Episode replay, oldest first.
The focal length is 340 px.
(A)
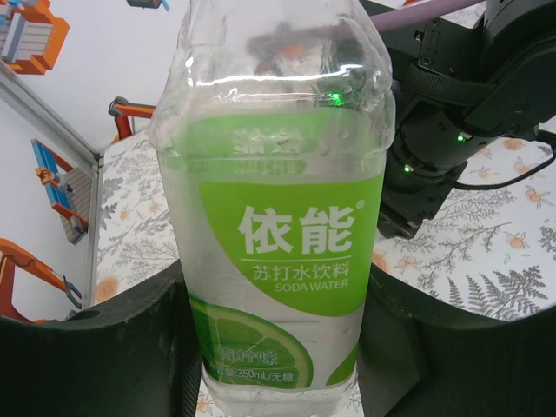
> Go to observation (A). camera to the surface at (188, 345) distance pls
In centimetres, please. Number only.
10
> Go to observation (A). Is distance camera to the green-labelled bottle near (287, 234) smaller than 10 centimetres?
Yes.
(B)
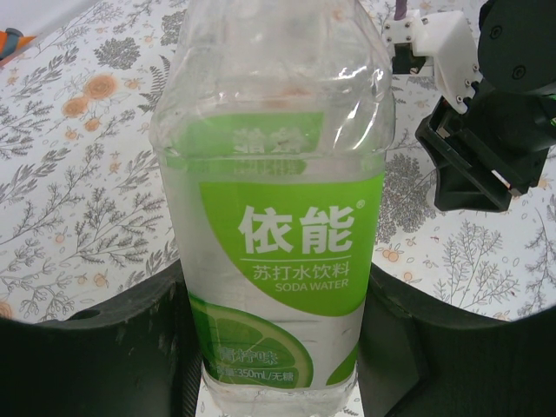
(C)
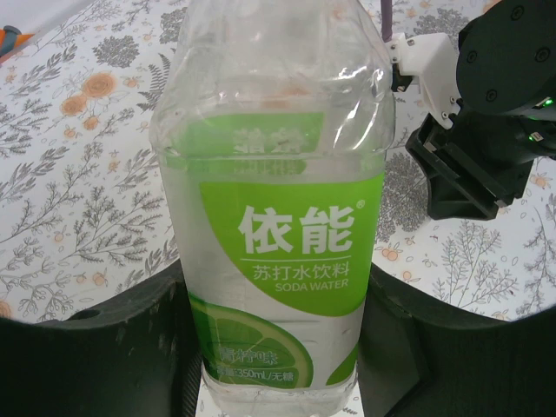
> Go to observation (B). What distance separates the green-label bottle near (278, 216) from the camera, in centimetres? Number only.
7
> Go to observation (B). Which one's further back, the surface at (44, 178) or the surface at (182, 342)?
surface at (44, 178)
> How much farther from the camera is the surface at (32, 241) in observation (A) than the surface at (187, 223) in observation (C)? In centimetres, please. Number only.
43
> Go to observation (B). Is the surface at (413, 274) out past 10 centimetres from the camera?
Yes.
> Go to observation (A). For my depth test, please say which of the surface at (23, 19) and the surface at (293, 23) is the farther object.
surface at (23, 19)
